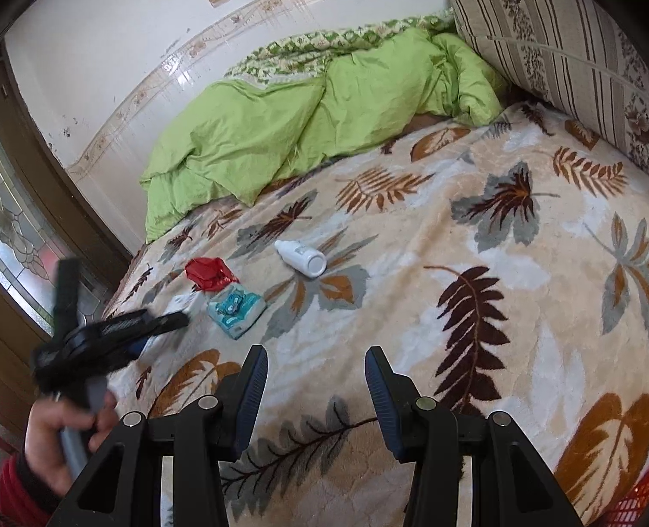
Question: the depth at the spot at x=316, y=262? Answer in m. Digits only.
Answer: 0.288

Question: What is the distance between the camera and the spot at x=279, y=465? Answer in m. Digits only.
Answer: 0.145

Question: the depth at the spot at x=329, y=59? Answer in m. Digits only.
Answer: 0.550

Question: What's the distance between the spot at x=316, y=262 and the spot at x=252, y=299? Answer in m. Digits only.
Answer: 0.081

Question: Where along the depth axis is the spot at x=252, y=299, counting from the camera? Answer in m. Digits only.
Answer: 0.282

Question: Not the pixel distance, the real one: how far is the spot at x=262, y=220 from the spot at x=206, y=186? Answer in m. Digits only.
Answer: 0.232

